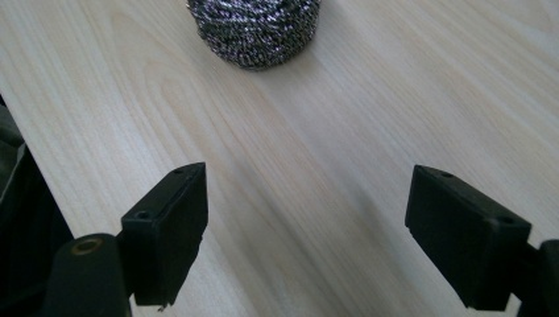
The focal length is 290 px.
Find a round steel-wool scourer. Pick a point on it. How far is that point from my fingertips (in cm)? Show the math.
Where the fingertips would meet: at (301, 180), depth ≈ 11.2 cm
Round steel-wool scourer: at (257, 32), depth ≈ 11.4 cm
Ahead = object depth - fingertip depth = 11.4 - 11.2 = 0.2 cm
Right of the fingertips ≈ -1.7 cm
Down from the fingertips ≈ -5.9 cm
Distance = √(ahead² + right² + down²) = √(0.2² + (-1.7)² + (-5.9)²) = 6.1 cm
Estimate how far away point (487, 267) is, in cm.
6.4
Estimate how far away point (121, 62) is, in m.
0.145
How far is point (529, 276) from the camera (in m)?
0.061
